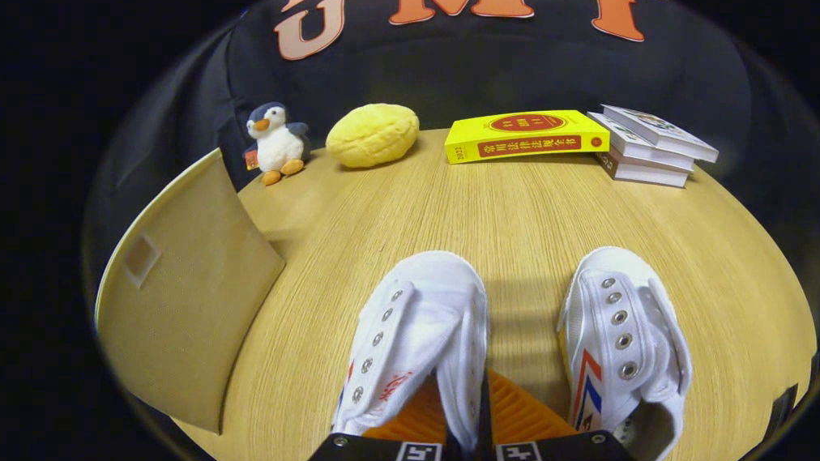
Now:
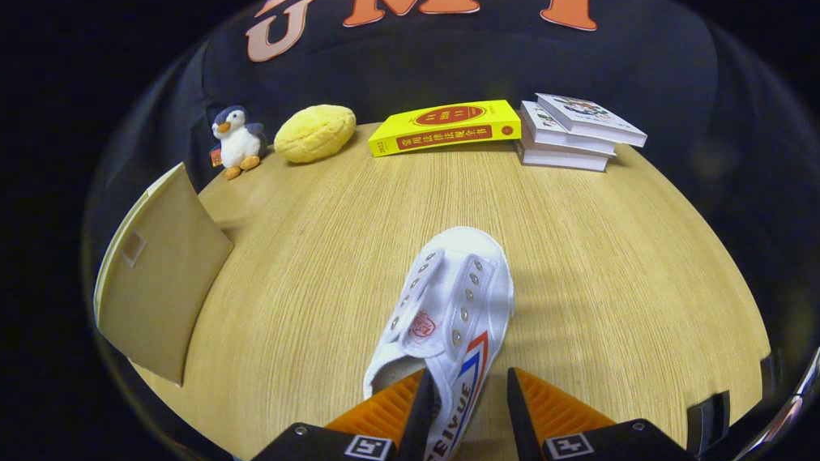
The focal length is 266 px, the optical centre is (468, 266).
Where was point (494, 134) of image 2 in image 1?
[583, 146]
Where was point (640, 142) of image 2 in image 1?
[713, 159]
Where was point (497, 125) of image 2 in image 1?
[586, 135]
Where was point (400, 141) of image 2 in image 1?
[482, 147]
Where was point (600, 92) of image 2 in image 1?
[654, 105]
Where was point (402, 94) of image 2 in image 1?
[459, 99]
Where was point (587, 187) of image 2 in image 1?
[677, 204]
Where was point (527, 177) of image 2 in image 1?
[624, 193]
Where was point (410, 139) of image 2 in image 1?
[493, 146]
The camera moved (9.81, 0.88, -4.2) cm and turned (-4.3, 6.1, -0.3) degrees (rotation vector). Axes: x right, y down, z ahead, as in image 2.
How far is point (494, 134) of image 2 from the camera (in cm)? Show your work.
Match in image 1: (583, 146)
Lens distortion: too large to triangulate
Depth by eye ≈ 38.2 cm
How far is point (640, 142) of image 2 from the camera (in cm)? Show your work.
Match in image 1: (713, 159)
Lens distortion: too large to triangulate
Depth by eye ≈ 34.6 cm
